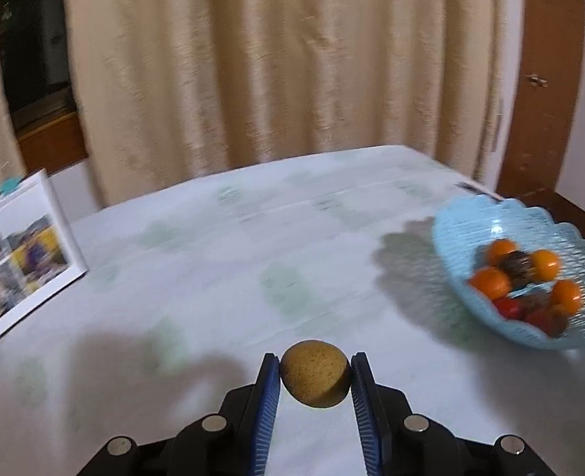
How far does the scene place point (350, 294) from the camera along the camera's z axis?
28.1 centimetres

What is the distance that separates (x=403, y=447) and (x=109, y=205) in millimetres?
667

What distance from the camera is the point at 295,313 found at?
26.7cm

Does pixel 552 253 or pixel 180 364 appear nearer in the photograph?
pixel 180 364

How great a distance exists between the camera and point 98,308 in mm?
282

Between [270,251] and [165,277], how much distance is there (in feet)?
0.378

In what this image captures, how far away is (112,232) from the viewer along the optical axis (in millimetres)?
392

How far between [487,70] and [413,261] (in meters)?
0.873

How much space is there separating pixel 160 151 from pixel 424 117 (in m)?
0.702

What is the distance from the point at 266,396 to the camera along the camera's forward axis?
0.090m

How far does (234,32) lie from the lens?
1.736 feet

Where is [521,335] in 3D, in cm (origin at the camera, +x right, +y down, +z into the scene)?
(16.3, 6.5, 17.8)

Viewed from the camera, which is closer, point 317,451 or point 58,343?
point 317,451

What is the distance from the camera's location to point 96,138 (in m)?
0.504

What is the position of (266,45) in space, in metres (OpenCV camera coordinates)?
(-0.066, -0.441, 0.636)

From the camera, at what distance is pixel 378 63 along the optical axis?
0.726 meters

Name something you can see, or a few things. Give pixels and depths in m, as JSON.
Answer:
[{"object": "pale tablecloth", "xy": [213, 260], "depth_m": 0.333}, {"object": "round brown fruit", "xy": [315, 381], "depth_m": 0.103}, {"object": "light blue lattice basket", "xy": [465, 229], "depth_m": 0.308}]

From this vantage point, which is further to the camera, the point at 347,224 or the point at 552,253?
the point at 347,224
